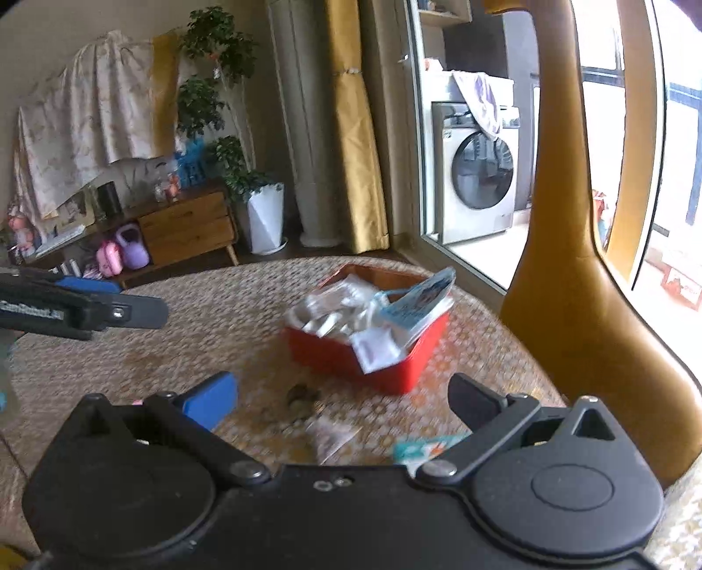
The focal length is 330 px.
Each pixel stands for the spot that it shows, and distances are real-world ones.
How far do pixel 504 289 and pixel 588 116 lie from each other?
79.6 cm

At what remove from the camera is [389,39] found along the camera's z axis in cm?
110.9

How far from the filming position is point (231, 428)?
1.179 feet

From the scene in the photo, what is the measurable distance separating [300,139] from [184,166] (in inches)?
27.89

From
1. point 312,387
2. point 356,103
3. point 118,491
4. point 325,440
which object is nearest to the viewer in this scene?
point 118,491

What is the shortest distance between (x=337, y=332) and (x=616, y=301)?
545 millimetres

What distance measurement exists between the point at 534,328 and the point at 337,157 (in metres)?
1.257

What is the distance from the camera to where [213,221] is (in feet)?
5.272

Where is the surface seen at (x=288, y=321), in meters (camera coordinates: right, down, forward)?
(-0.076, 0.028, 0.417)

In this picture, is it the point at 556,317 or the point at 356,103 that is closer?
the point at 556,317

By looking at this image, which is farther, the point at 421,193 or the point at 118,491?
the point at 421,193

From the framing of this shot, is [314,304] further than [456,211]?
No

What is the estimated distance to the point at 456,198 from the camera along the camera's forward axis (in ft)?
5.465

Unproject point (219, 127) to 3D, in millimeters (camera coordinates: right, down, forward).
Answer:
(-686, -931, 1496)

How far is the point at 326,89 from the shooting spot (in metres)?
1.366

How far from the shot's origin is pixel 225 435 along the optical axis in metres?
0.349

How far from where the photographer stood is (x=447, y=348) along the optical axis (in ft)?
1.429

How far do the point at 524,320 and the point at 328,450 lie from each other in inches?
23.06

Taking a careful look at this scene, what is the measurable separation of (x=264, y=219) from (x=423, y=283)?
147.6 cm

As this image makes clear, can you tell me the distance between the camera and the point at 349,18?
1067 millimetres

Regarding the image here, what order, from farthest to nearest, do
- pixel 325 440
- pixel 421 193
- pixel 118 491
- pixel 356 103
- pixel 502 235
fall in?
1. pixel 502 235
2. pixel 421 193
3. pixel 356 103
4. pixel 325 440
5. pixel 118 491

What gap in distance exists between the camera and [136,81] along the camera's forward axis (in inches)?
48.08

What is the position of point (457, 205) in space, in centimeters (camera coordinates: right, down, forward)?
(61.6, -51.9, 168.9)
